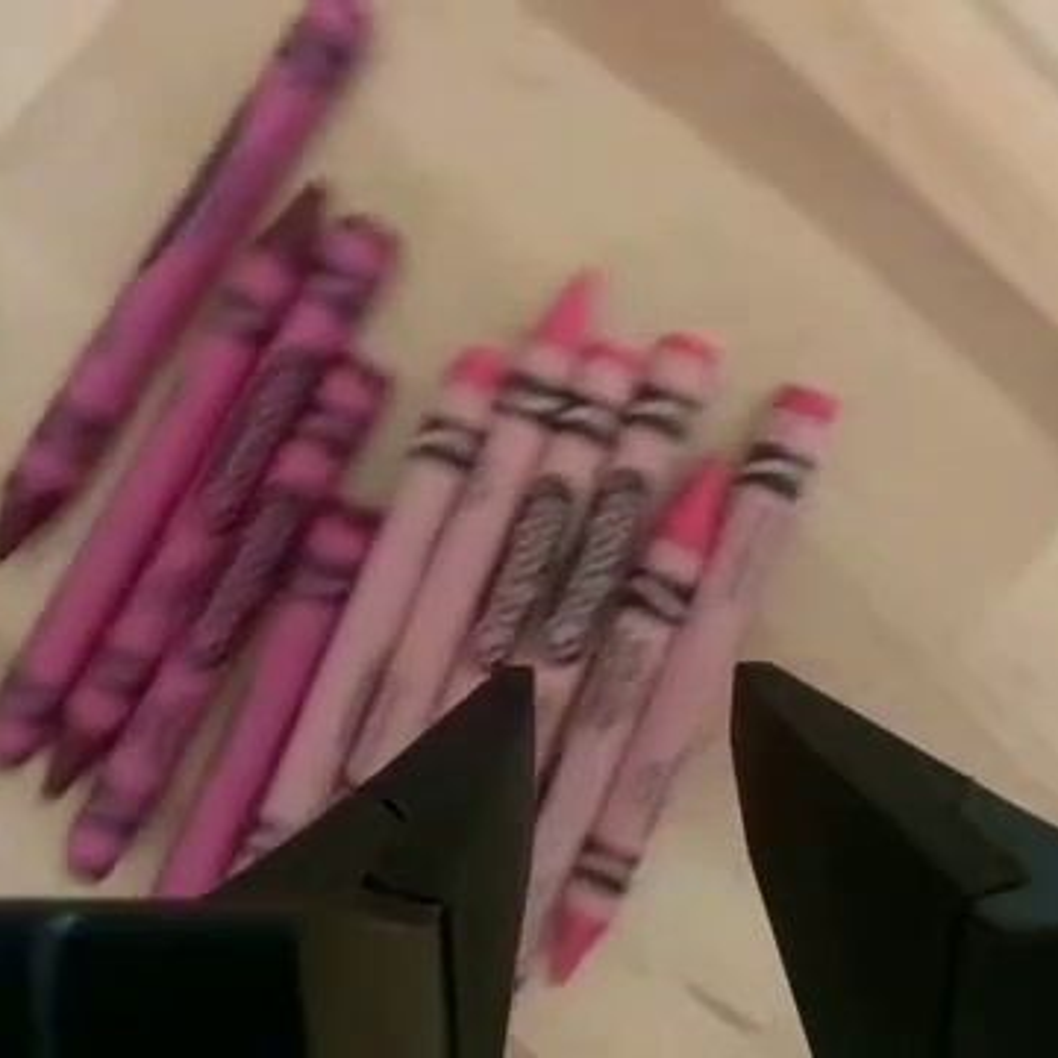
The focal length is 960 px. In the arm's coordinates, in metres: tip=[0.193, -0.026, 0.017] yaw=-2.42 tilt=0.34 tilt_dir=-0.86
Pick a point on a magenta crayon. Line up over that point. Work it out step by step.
Magenta crayon: at (357, 248)
Going straight down, the gripper lands at: (628, 660)
Gap right in the image ≈ -0.038 m
Gap up in the image ≈ 0.057 m
Image right, in the arm's axes = (cos(yaw), sin(yaw)) = (cos(-2.42), sin(-2.42)) = (-0.751, -0.661)
Image up, in the arm's axes = (-sin(yaw), cos(yaw)) = (0.661, -0.751)
Move = gap right × image right + gap up × image up = -0.038 × (-0.751, -0.661) + 0.057 × (0.661, -0.751) = (0.066, -0.018) m
New position = tip + move = (0.193, -0.026) + (0.066, -0.018) = (0.259, -0.044) m
Distance to move = √(0.066² + (-0.018)²) = 0.068 m
Lined up before the move (within 0.02 m)? 0.068 ≥ 0.02, so no
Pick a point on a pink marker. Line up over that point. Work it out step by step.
Pink marker: at (780, 459)
Going straight down, the gripper lands at: (628, 660)
Gap right in the image ≈ 0.021 m
Gap up in the image ≈ 0.028 m
Image right, in the arm's axes = (cos(yaw), sin(yaw)) = (cos(-2.42), sin(-2.42)) = (-0.751, -0.661)
Image up, in the arm's axes = (-sin(yaw), cos(yaw)) = (0.661, -0.751)
Move = gap right × image right + gap up × image up = 0.021 × (-0.751, -0.661) + 0.028 × (0.661, -0.751) = (0.003, -0.035) m
New position = tip + move = (0.193, -0.026) + (0.003, -0.035) = (0.196, -0.061) m
Distance to move = √(0.003² + (-0.035)²) = 0.035 m
Lined up before the move (within 0.02 m)? 0.035 ≥ 0.02, so no
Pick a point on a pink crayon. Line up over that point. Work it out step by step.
Pink crayon: at (204, 850)
Going straight down, the gripper lands at: (628, 660)
Gap right in the image ≈ -0.059 m
Gap up in the image ≈ -0.026 m
Image right, in the arm's axes = (cos(yaw), sin(yaw)) = (cos(-2.42), sin(-2.42)) = (-0.751, -0.661)
Image up, in the arm's axes = (-sin(yaw), cos(yaw)) = (0.661, -0.751)
Move = gap right × image right + gap up × image up = -0.059 × (-0.751, -0.661) + (-0.026) × (0.661, -0.751) = (0.027, 0.059) m
New position = tip + move = (0.193, -0.026) + (0.027, 0.059) = (0.220, 0.033) m
Distance to move = √(0.027² + 0.059²) = 0.065 m
Lined up before the move (within 0.02 m)? 0.065 ≥ 0.02, so no
